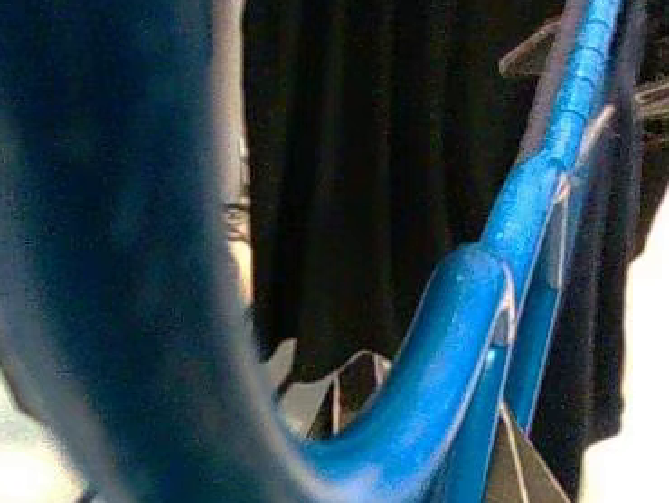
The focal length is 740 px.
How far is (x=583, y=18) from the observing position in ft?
0.48

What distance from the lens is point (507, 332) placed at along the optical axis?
3.02 inches

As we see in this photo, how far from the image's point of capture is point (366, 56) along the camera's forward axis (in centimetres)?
51.2

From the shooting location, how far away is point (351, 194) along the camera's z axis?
0.60 metres

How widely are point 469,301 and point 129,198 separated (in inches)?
1.41

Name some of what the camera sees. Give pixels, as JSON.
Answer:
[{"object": "blue wire", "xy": [461, 440]}]

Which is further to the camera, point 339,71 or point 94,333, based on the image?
point 339,71

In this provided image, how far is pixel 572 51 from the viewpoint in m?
0.14

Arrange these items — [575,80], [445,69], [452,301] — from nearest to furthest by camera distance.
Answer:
[452,301] < [575,80] < [445,69]

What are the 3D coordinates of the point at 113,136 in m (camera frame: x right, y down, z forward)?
(-0.014, -0.007, 0.048)

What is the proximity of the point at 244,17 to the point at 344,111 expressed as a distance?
98 mm

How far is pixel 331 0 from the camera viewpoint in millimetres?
484

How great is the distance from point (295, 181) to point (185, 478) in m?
0.56

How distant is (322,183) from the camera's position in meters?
0.60

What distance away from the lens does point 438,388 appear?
0.06 m

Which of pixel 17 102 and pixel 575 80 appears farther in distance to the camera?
pixel 575 80

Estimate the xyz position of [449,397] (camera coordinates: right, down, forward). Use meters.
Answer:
(0.010, 0.012, 0.063)
